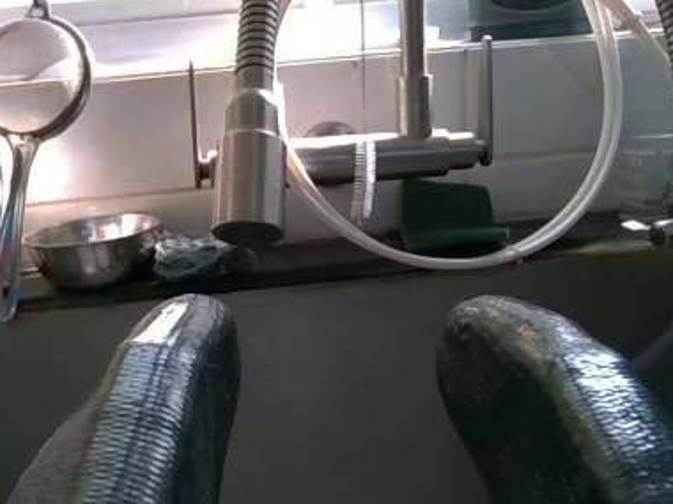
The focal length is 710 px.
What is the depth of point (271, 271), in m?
0.42
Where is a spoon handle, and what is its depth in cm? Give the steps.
Location: (7, 234)
Edge pixels: (0, 320), (21, 138)
Size in the image = sqrt((21 - 0)^2 + (320 - 138)^2) = 183 px
Real size ≈ 10.8 cm
Depth = focal length * real size / size in the image = 710 * 10.8 / 183 = 41.9 cm
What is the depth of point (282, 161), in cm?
21.8
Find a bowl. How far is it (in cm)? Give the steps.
Location: (87, 252)
Edge pixels: (35, 262), (154, 242)
Size in the image = sqrt((154 - 35)^2 + (262 - 242)^2) = 121 px
Real size ≈ 6.9 cm
Depth = focal length * real size / size in the image = 710 * 6.9 / 121 = 40.5 cm
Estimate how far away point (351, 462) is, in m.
0.46
